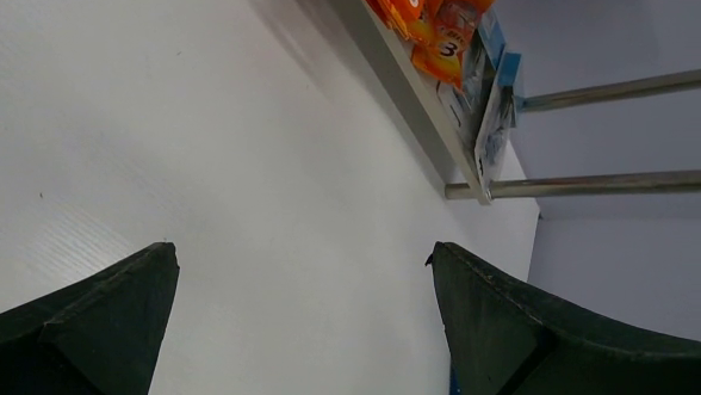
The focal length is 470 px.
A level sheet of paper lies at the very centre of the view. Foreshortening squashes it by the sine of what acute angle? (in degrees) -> 37 degrees
